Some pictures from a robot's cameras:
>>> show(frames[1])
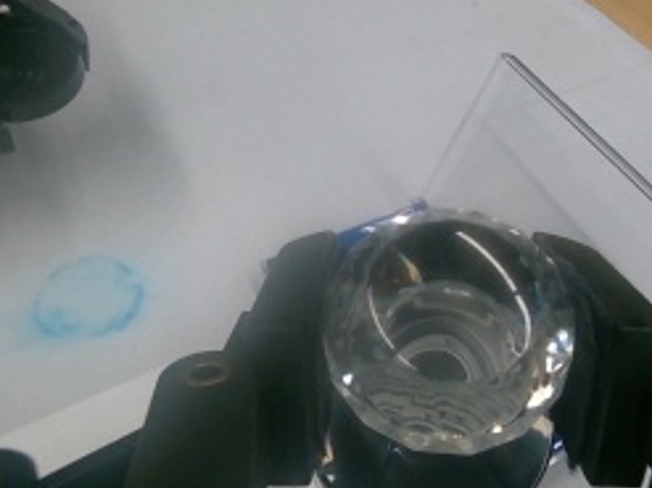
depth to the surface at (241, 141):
13.3 inches
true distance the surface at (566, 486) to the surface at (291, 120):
9.6 inches
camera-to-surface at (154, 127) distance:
13.6 inches
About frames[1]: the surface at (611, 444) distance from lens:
2.9 inches
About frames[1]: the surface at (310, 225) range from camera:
11.8 inches
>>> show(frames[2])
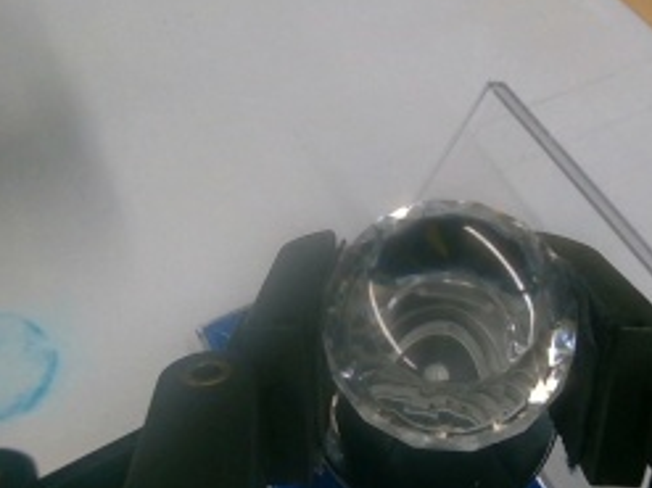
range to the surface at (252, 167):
11.2 inches
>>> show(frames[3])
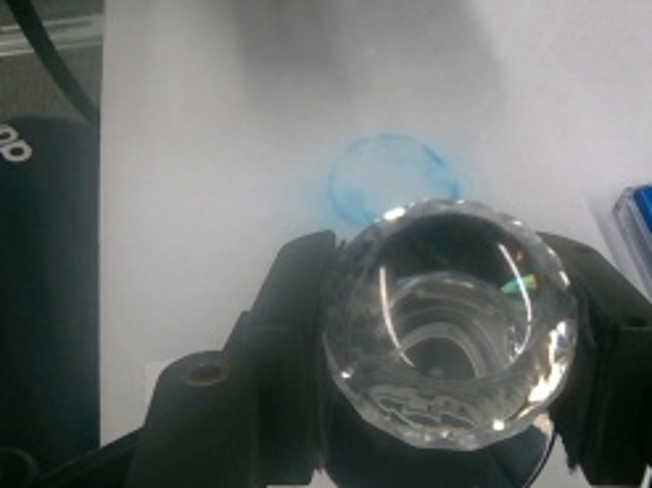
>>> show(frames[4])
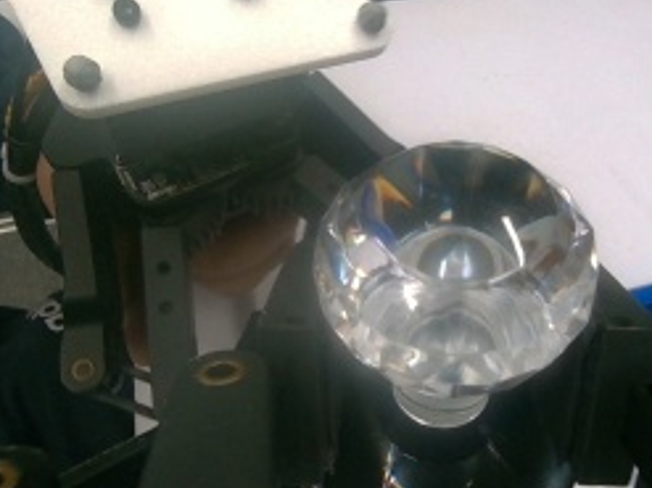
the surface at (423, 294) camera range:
2.8 inches
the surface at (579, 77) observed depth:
14.8 inches
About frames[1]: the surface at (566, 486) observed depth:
8.5 inches
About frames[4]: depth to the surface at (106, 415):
10.9 inches
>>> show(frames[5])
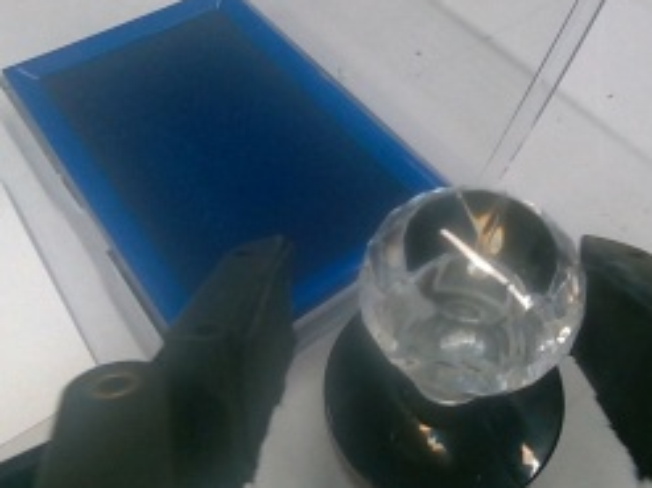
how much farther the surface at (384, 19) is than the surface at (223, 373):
6.5 inches
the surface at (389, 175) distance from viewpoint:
6.6 inches
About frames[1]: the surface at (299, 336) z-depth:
3.0 inches
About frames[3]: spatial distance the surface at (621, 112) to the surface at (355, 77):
4.4 inches
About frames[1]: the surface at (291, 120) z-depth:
13.7 inches
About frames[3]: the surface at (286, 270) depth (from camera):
3.7 inches
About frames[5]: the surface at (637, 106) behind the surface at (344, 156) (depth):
1.1 inches
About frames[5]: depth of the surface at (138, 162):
6.9 inches
